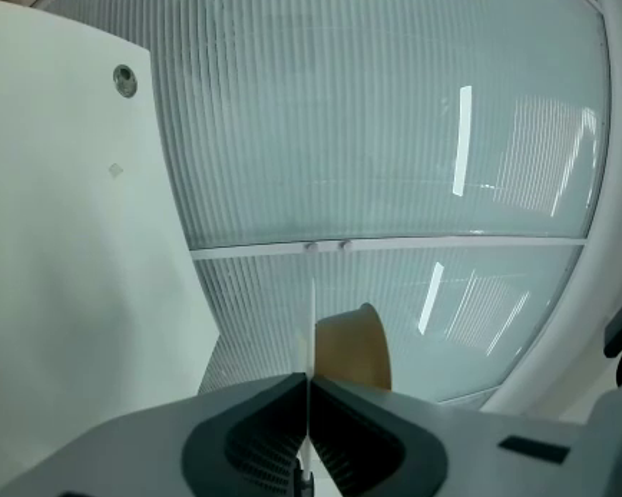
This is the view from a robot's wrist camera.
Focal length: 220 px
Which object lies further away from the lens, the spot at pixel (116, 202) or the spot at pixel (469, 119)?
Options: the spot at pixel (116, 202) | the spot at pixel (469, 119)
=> the spot at pixel (469, 119)
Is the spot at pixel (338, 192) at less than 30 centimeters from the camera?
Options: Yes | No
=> No
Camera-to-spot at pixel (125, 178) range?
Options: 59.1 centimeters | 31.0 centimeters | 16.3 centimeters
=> 31.0 centimeters
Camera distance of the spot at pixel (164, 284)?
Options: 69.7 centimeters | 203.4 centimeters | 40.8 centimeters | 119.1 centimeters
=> 40.8 centimeters
